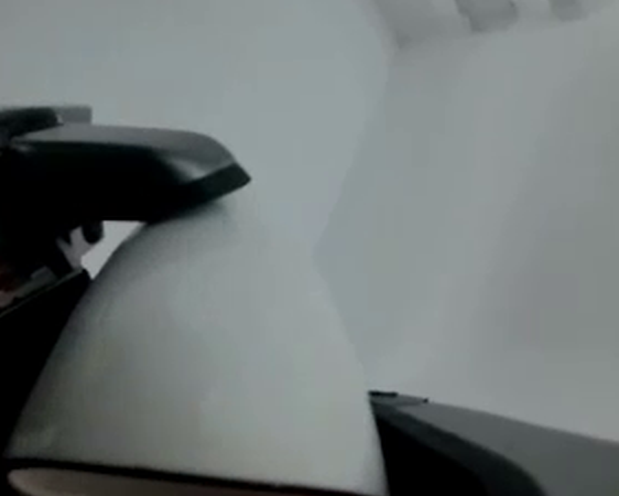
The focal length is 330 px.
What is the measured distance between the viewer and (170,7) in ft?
1.475

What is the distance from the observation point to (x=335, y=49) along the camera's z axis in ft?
2.475

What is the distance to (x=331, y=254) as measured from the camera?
2.521 feet

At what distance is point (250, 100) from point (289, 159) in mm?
152

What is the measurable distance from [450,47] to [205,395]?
1040 millimetres

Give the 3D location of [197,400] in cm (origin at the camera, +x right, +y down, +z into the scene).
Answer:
(-1.8, 2.6, 5.2)

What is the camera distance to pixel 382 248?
708 mm

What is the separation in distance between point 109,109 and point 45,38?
5.73 inches

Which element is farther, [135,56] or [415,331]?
[415,331]

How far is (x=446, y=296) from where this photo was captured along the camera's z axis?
1.952ft

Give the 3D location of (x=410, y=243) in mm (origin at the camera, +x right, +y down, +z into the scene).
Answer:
(198, -8, 677)

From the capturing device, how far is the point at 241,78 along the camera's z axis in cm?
57.5

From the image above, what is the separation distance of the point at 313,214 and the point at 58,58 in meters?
0.597

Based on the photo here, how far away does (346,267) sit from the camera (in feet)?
2.399

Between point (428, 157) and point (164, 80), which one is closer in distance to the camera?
point (164, 80)

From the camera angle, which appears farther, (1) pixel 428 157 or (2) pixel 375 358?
(1) pixel 428 157

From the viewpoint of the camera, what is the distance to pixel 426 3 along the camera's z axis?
82.2cm

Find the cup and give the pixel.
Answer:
(197, 360)
